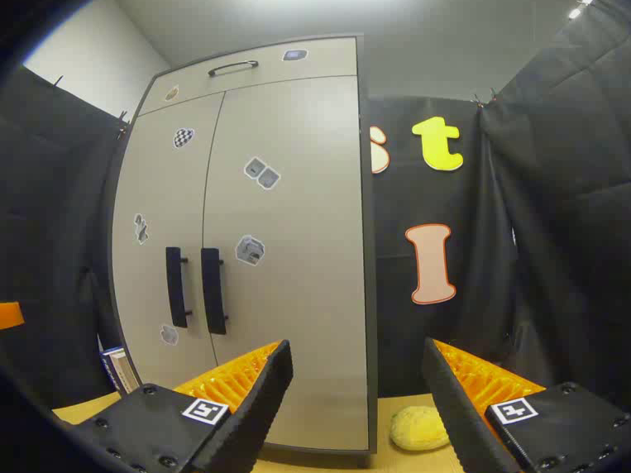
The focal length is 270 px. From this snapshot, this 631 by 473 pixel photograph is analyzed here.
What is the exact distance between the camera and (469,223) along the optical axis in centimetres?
88.8

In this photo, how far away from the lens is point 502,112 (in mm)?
769

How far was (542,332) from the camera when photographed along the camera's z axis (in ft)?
2.008

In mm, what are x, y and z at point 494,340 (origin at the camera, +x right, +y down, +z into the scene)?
(666, 466, 778)

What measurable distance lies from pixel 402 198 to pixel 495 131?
533mm

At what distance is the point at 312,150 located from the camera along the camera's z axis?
0.396 m

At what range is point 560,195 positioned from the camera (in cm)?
51.8

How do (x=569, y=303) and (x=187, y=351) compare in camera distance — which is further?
(x=569, y=303)

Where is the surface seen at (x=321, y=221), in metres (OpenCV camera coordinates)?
(0.008, -0.025, 0.386)

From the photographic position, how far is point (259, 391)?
9.4 cm

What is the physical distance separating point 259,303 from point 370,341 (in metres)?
0.182

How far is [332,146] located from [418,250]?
64.5 centimetres

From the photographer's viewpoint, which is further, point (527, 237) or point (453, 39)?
point (453, 39)

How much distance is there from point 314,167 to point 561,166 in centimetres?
71.5

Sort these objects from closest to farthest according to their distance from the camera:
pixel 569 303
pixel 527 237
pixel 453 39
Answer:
pixel 569 303, pixel 527 237, pixel 453 39

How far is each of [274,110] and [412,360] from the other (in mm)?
983

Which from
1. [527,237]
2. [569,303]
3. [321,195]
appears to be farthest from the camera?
[527,237]

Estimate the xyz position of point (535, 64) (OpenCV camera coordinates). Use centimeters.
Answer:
(70.2, -67.7, 46.8)

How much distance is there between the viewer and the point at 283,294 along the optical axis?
1.280 feet

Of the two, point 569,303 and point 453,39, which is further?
point 453,39

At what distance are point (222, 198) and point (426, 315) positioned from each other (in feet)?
2.657

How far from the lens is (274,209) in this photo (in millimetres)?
400

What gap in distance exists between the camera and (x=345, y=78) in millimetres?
400
